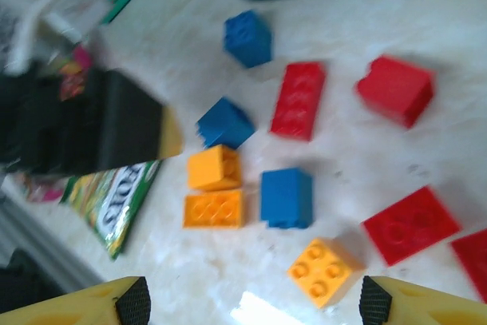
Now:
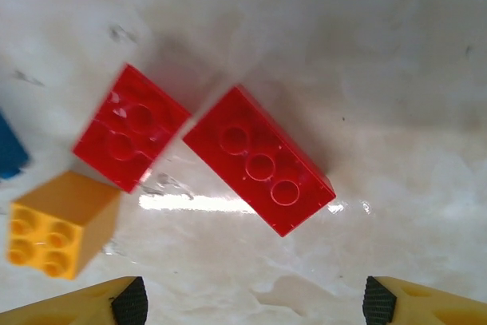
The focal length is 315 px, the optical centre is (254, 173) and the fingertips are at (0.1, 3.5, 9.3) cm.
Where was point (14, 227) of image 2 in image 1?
[307, 253]
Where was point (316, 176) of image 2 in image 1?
out of view
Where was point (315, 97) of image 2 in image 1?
out of view
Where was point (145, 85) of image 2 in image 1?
[434, 201]
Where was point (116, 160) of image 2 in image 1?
[389, 241]
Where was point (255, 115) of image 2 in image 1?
out of view
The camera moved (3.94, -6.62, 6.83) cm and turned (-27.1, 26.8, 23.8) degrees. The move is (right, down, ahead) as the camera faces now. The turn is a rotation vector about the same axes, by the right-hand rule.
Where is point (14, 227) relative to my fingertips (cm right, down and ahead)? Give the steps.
In image 1: (307, 253)
Lens distortion: small
Without the rotation = (307, 253) rotated by (27.1, -26.8, -23.8) degrees = (154, 106)
Disparity in x = 154 - 14 = 140 px
Pixels from centre = 154 - 254 = -100 px
Depth = (focal length * move right - pixels from centre * move ahead) / disparity = (315 * 3.94 - (-100) * 6.83) / 140 = (1241.1 - (-683)) / 140 = 1924.1 / 140 = 13.7 cm
Right of the camera ≈ -10.6 cm
Down from the camera ≈ 2.4 cm
From the fingertips = (right, down, depth) - fingertips = (-10.6, 2.4, 13.7) - (0.1, 3.5, 9.3) = (-10.7, -1.1, 4.4) cm
Would the fingertips close on that exact spot? no
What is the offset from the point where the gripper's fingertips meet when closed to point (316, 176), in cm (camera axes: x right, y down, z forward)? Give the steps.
In image 1: out of view, so can't triangulate
Depth by eye ≈ 13.3 cm
Right of the camera = (x - centre x) * depth / focal length = (316 - 254) * 13.3 / 315 = 2.6 cm
Down from the camera = (y - centre y) * depth / focal length = (176 - 173) * 13.3 / 315 = 0.1 cm
From the fingertips = (right, down, depth) - fingertips = (2.6, 0.1, 13.3) - (0.1, 3.5, 9.3) = (2.5, -3.4, 4.0) cm
Would the fingertips close on that exact spot? no
